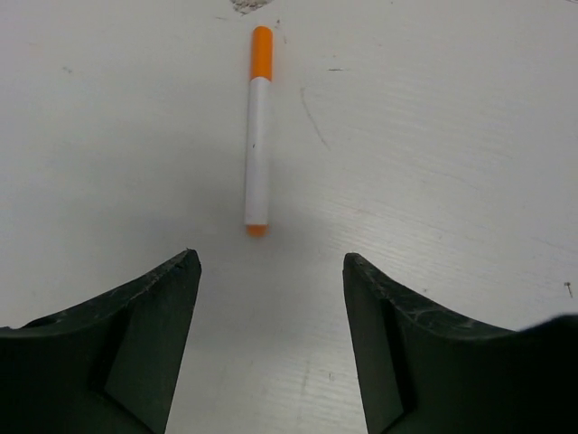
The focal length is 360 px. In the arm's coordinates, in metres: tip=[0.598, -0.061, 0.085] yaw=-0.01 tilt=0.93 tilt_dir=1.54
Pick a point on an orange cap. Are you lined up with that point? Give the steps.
Orange cap: at (262, 58)
Spot straight below the gripper: (271, 252)
Gap right in the picture ≈ -0.005 m
Gap up in the picture ≈ 0.115 m
Picture right, in the arm's axes = (cos(yaw), sin(yaw)) = (cos(-0.01), sin(-0.01)) = (1.000, -0.010)
Picture up, in the arm's axes = (-sin(yaw), cos(yaw)) = (0.010, 1.000)
Move = gap right × picture right + gap up × picture up = -0.005 × (1.000, -0.010) + 0.115 × (0.010, 1.000) = (-0.004, 0.115) m
Goal = tip + move = (0.598, -0.061) + (-0.004, 0.115) = (0.594, 0.054) m
Distance to move = √((-0.004)² + 0.115²) = 0.115 m
Lined up (within 0.02 m)? 0.115 ≥ 0.02, so no
